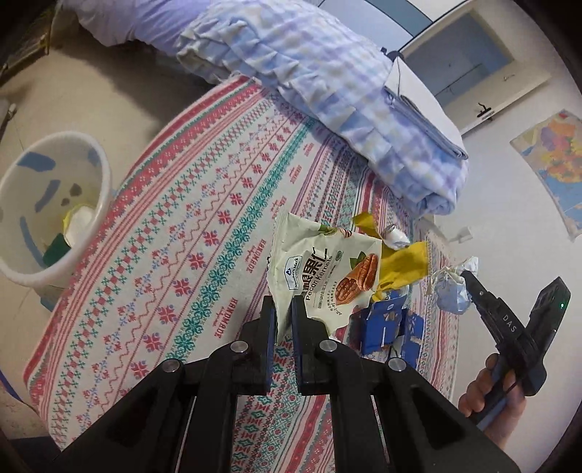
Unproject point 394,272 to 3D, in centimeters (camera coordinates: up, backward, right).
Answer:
(-3.3, -25.3, 13.6)

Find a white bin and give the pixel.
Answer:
[55,207]

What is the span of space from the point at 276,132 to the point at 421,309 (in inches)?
16.52

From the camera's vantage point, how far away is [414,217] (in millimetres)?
453

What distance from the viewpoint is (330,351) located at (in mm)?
74

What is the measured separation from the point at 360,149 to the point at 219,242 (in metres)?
0.28

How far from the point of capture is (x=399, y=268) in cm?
25.2

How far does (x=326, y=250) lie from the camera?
130mm

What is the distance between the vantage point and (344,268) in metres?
0.13

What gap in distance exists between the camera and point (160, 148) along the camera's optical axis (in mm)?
210

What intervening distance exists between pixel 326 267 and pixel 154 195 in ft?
0.58

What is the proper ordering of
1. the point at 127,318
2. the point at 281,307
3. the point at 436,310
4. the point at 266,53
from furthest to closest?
the point at 436,310, the point at 266,53, the point at 127,318, the point at 281,307

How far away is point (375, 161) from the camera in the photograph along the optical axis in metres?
0.34

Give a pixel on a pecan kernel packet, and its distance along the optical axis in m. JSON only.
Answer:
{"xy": [323, 273], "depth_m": 0.130}

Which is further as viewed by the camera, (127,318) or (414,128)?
(414,128)

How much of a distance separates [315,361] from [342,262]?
72 millimetres

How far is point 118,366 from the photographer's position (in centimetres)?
12.6

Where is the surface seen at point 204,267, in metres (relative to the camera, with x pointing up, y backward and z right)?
(-0.020, -0.198, -0.074)

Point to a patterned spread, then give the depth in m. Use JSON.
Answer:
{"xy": [182, 233], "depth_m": 0.197}

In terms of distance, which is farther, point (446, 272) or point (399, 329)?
point (399, 329)

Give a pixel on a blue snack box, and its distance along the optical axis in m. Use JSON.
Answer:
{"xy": [385, 324], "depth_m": 0.266}
